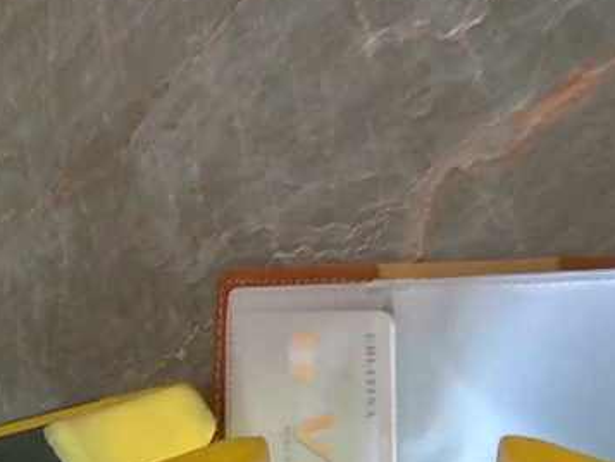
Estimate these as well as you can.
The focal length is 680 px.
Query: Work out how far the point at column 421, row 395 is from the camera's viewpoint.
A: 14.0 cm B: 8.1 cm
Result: A
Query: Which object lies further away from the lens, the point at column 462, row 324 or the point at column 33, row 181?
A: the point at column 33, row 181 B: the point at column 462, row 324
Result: A
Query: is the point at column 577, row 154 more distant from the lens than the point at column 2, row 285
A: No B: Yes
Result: A
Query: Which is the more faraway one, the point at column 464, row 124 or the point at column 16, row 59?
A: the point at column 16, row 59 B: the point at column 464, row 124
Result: A
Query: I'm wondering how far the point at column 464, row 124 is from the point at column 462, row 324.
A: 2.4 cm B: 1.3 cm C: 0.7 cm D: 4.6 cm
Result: D
